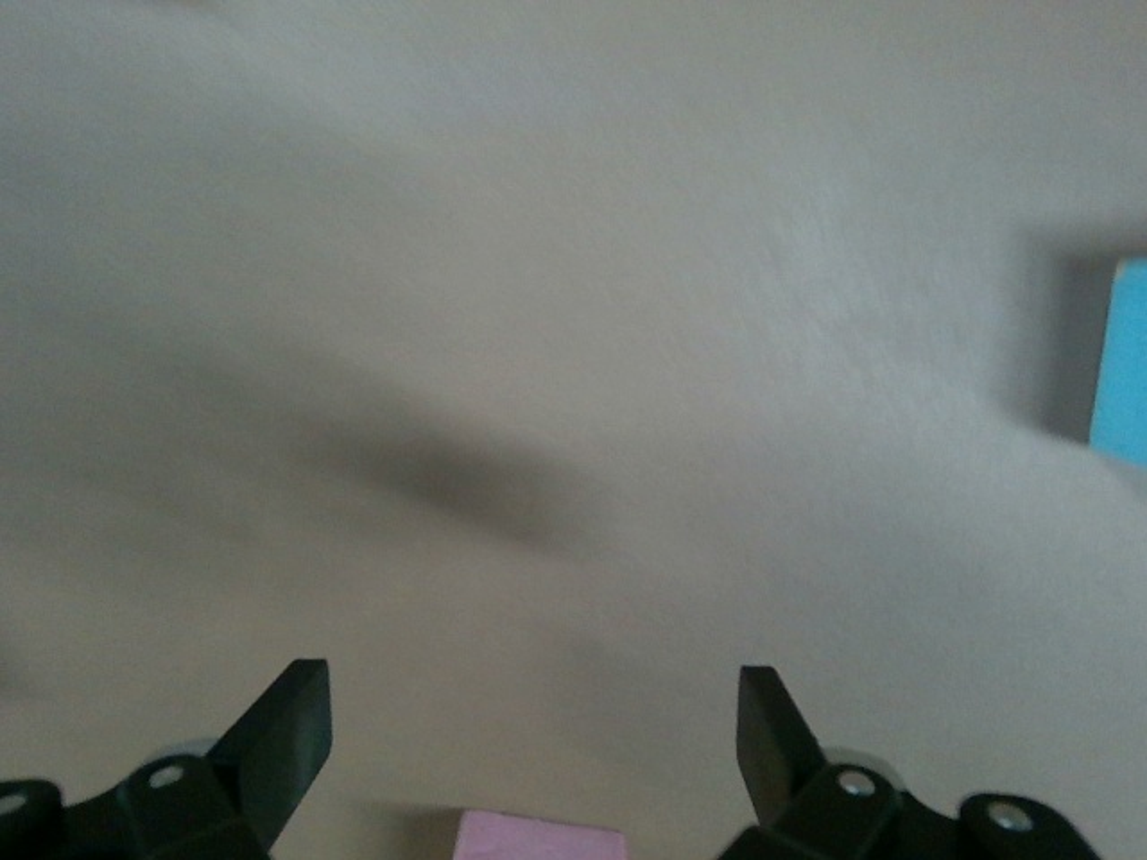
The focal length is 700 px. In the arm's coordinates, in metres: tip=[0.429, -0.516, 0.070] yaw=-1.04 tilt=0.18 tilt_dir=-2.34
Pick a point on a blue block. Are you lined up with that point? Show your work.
Blue block: pixel (1121, 395)
Going straight down, the gripper lands at: (537, 562)
Error right in the picture ≈ 0.194 m
Error up in the picture ≈ 0.053 m
Picture right, in the arm's axes = (cos(yaw), sin(yaw)) = (cos(-1.04), sin(-1.04)) = (0.506, -0.862)
Picture up, in the arm's axes = (-sin(yaw), cos(yaw)) = (0.862, 0.506)
Move = error right * picture right + error up * picture up = 0.194 * (0.506, -0.862) + 0.053 * (0.862, 0.506) = (0.144, -0.140) m
Target = tip + move = (0.429, -0.516) + (0.144, -0.140) = (0.573, -0.656) m
Distance to move = sqrt(0.144^2 + (-0.140)^2) = 0.201 m
Lined up (within 0.02 m)? 0.201 >= 0.02, so no
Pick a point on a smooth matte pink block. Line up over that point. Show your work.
Smooth matte pink block: pixel (488, 834)
Going straight down, the gripper lands at: (537, 562)
Error right in the picture ≈ -0.023 m
Error up in the picture ≈ -0.109 m
Picture right, in the arm's axes = (cos(yaw), sin(yaw)) = (cos(-1.04), sin(-1.04)) = (0.506, -0.862)
Picture up, in the arm's axes = (-sin(yaw), cos(yaw)) = (0.862, 0.506)
Move = error right * picture right + error up * picture up = -0.023 * (0.506, -0.862) + (-0.109) * (0.862, 0.506) = (-0.106, -0.035) m
Target = tip + move = (0.429, -0.516) + (-0.106, -0.035) = (0.323, -0.551) m
Distance to move = sqrt((-0.106)^2 + (-0.035)^2) = 0.112 m
Lined up already (within 0.02 m)? 0.112 >= 0.02, so no
